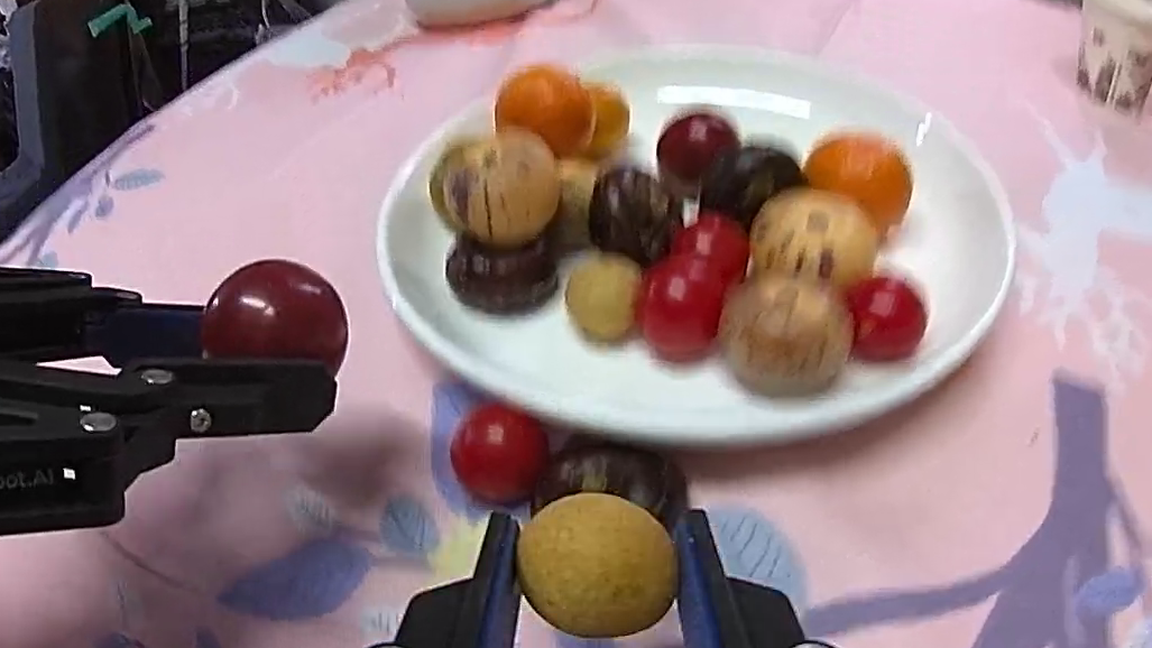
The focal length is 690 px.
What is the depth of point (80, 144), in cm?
145.9
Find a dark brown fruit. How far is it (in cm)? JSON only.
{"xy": [613, 475], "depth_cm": 19.0}
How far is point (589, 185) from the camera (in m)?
0.26
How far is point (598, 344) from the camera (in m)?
0.24
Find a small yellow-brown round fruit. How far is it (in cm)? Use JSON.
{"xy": [598, 565], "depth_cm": 10.9}
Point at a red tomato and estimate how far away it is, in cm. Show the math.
Pixel: (496, 452)
Edge pixels: (474, 502), (520, 410)
Apparent size = √((520 − 474)² + (502 − 410)²) = 103 px
Actual size ≈ 3.1 cm
Depth = focal length × actual size / apparent size = 690 × 3.1 / 103 = 20.8 cm
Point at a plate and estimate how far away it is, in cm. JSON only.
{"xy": [971, 298], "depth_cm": 21.9}
